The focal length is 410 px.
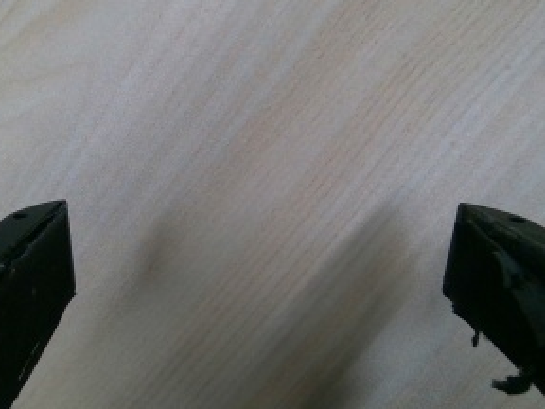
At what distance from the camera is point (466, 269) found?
0.09 metres

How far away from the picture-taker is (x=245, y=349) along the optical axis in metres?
0.12

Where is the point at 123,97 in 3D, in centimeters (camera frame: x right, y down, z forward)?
(-4.5, -3.3, 12.0)

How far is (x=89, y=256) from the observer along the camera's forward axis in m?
0.12

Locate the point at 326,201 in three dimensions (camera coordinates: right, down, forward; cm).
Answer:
(1.5, -0.1, 12.2)

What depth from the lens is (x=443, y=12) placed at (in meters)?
0.12

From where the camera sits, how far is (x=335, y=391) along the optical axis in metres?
0.12

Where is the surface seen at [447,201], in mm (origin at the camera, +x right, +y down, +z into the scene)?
(49, -1, 124)

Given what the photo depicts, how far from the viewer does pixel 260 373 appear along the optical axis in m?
0.12

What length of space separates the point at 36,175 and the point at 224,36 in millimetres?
71

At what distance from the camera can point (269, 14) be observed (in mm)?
123

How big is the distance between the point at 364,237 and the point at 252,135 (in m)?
0.04

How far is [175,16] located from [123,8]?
1.6 centimetres

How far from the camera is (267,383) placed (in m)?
0.12

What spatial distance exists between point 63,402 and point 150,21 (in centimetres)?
11.9

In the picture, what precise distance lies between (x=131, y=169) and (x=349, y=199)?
0.213 feet

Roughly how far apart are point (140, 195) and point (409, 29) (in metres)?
0.09

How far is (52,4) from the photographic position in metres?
0.12
